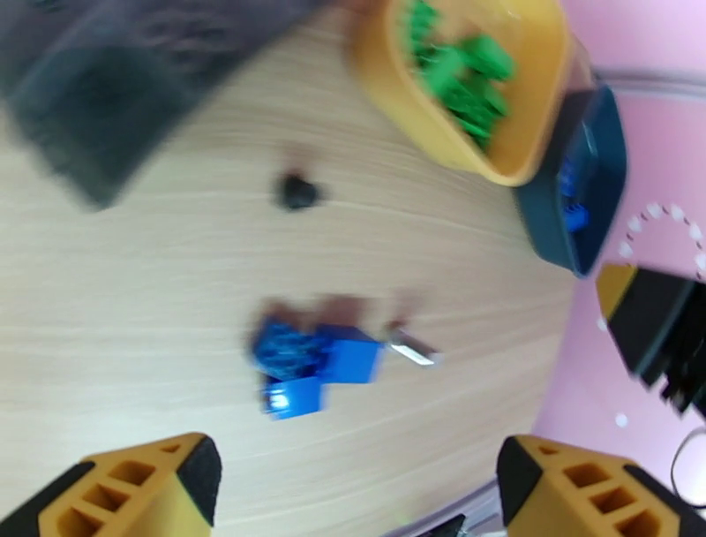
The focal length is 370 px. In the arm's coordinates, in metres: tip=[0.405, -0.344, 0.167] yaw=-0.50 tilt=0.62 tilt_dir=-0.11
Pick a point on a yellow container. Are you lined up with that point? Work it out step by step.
Yellow container: at (530, 28)
Spot straight below the gripper: (217, 301)
Gap right in the picture ~ 0.301 m
Gap up in the picture ~ 0.252 m
Picture right, in the arm's axes = (cos(yaw), sin(yaw)) = (cos(-0.50), sin(-0.50)) = (0.878, -0.479)
Picture up, in the arm's axes = (-sin(yaw), cos(yaw)) = (0.479, 0.878)
Move = gap right * picture right + gap up * picture up = 0.301 * (0.878, -0.479) + 0.252 * (0.479, 0.878) = (0.385, 0.077) m
Goal = tip + move = (0.405, -0.344) + (0.385, 0.077) = (0.790, -0.267) m
Length of the move = sqrt(0.385**2 + 0.077**2) = 0.393 m
Lined up (within 0.02 m)? 0.393 >= 0.02, so no
